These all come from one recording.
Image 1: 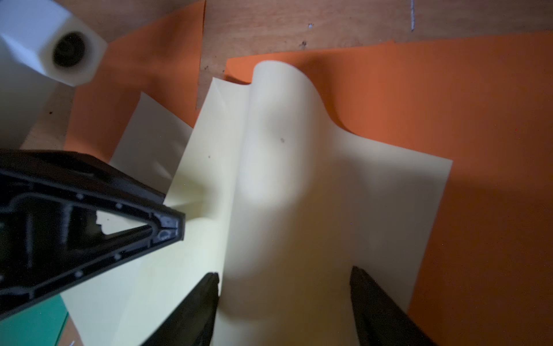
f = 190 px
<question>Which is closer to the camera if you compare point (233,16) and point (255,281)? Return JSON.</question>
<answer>{"estimate": "point (255,281)"}</answer>
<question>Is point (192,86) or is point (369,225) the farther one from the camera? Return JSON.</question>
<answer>{"estimate": "point (192,86)"}</answer>
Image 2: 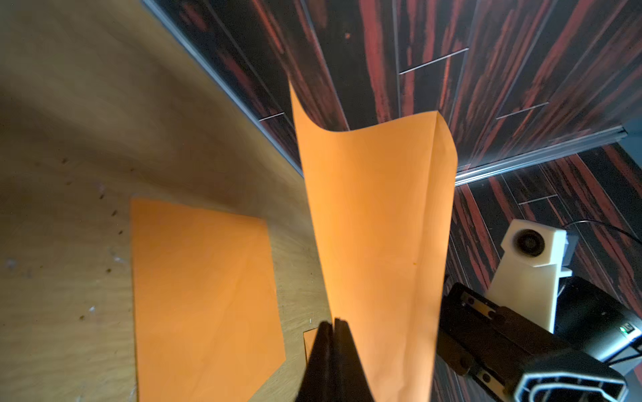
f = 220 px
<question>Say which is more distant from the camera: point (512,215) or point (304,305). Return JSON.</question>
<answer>{"estimate": "point (512,215)"}</answer>
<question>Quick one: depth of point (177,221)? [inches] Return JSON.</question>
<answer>{"estimate_in": 8.2}</answer>
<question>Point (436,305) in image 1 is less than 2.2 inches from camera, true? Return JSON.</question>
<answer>{"estimate": false}</answer>
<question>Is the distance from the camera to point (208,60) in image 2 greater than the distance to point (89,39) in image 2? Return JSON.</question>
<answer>{"estimate": true}</answer>
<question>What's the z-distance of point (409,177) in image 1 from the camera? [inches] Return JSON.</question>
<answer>{"estimate_in": 3.8}</answer>
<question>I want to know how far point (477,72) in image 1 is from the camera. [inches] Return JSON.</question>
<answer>{"estimate_in": 3.7}</answer>
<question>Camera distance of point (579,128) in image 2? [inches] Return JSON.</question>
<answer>{"estimate_in": 26.1}</answer>
